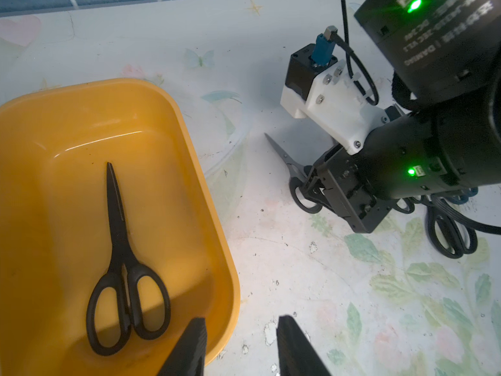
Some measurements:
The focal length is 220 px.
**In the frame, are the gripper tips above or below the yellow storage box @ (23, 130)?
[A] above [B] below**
[B] below

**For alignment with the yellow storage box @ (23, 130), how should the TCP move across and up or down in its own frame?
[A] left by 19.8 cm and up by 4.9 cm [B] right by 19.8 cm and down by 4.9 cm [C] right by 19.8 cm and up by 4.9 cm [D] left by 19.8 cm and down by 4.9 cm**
[A] left by 19.8 cm and up by 4.9 cm

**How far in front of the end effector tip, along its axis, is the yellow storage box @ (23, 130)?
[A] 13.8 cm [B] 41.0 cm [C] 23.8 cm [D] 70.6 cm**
[A] 13.8 cm

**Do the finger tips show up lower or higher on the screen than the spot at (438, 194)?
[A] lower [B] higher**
[A] lower

